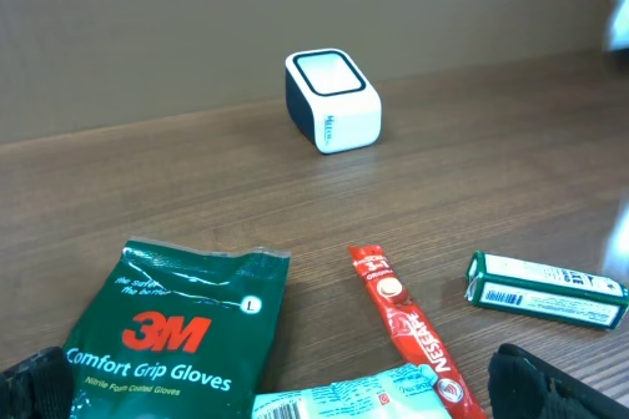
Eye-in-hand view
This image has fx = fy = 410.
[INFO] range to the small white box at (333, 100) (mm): 462
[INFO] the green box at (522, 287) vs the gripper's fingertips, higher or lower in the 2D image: higher
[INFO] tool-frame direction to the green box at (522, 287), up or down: down
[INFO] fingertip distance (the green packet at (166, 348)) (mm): 179
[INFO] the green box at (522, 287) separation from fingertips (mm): 250
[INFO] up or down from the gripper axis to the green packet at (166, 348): down
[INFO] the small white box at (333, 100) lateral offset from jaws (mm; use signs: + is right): 57
